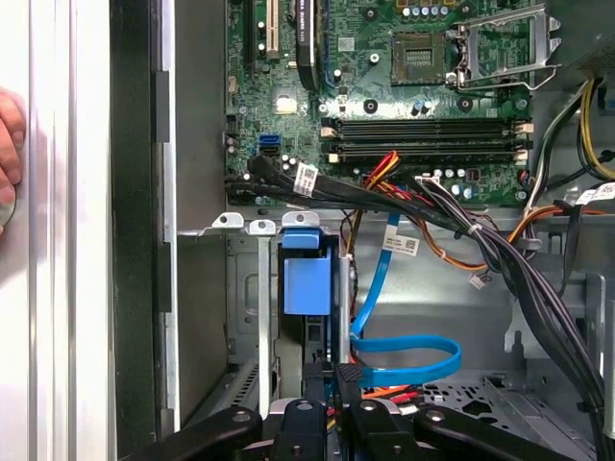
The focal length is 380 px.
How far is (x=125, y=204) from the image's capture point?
6.52 inches

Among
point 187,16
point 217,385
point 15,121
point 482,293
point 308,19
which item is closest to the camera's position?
point 187,16

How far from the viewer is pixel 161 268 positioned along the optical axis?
170 mm

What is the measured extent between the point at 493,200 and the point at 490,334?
0.378ft

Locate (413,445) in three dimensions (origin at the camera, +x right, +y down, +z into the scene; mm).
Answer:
(26, 50, 90)

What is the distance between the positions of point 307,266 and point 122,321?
0.086 m

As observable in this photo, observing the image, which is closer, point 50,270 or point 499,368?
point 499,368

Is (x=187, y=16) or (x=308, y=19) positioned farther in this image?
(x=308, y=19)

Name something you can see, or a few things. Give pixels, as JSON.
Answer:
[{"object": "blue ribbon cable", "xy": [411, 375]}]

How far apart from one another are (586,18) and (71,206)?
43.0 centimetres

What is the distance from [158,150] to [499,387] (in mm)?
312

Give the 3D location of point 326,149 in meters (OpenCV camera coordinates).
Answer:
(0.016, -0.066, 0.295)

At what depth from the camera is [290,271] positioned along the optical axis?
0.177m

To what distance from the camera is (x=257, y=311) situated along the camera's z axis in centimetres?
33.7

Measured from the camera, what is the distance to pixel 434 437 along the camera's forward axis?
104 mm

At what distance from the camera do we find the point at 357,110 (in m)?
0.310

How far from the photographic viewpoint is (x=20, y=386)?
1.187 feet

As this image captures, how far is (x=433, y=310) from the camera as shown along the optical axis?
0.327 meters
